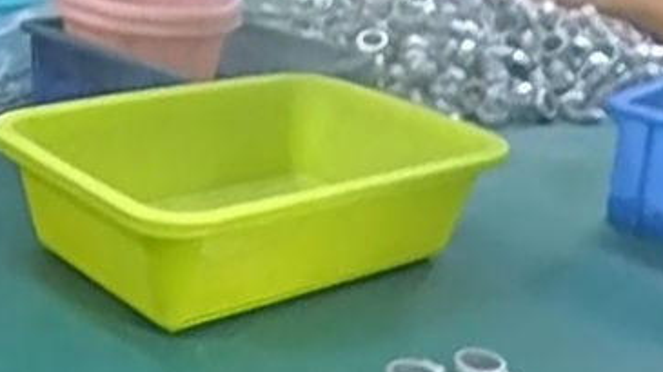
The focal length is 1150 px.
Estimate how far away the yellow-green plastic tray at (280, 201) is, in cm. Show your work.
Endpoints: (30, 221), (510, 149)
True size ≈ 28.7 cm
Apparent size = √((510 - 30)² + (221 - 149)²) = 485 px
Depth = focal length × true size / apparent size = 1150 × 28.7 / 485 = 68.1 cm
